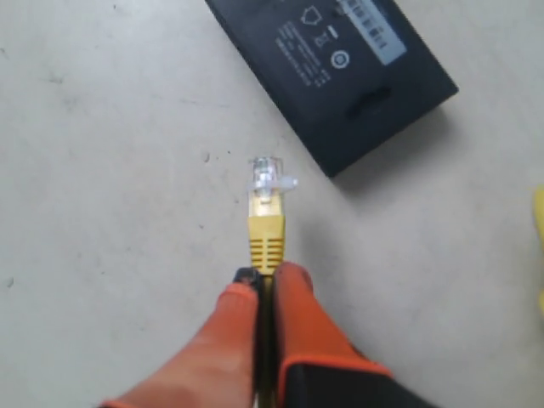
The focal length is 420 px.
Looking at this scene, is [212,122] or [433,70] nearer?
[433,70]

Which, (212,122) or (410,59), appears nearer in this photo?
(410,59)

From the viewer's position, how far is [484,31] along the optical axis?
0.526 ft

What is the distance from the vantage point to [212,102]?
0.172 m

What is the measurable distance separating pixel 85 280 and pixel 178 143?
70mm

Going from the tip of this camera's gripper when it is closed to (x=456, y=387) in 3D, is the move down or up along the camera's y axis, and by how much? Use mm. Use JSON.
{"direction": "down", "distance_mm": 45}

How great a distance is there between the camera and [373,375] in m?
0.068

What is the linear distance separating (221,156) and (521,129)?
116mm

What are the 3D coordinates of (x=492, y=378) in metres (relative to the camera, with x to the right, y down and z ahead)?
(0.085, 0.074, 0.161)

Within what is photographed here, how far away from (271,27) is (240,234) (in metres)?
0.080

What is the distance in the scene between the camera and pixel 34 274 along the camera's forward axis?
181mm

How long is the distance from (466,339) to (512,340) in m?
0.017

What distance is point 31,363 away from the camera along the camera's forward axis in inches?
7.14

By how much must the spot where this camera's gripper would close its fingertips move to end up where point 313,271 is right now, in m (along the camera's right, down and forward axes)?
(0.018, 0.002, 0.048)

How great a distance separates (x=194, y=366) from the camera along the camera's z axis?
2.72 inches

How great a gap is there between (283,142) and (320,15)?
0.161 ft

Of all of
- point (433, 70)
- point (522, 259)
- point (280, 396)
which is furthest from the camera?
point (522, 259)

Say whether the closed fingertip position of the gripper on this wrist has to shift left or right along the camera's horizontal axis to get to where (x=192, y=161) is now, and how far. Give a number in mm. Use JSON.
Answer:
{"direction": "left", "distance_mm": 32}

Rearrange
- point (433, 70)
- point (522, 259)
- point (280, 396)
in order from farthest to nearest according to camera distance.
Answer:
point (522, 259), point (433, 70), point (280, 396)

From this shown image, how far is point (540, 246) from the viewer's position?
0.522 feet

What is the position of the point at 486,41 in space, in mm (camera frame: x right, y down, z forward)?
(82, -55, 160)

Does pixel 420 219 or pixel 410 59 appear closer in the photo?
pixel 410 59

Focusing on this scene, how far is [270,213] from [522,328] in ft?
0.367

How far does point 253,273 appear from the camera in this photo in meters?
0.108

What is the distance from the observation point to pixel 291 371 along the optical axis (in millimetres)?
69

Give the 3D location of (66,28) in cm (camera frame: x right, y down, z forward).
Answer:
(-8.6, -6.6, 17.8)

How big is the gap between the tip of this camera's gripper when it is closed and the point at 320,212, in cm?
5.6
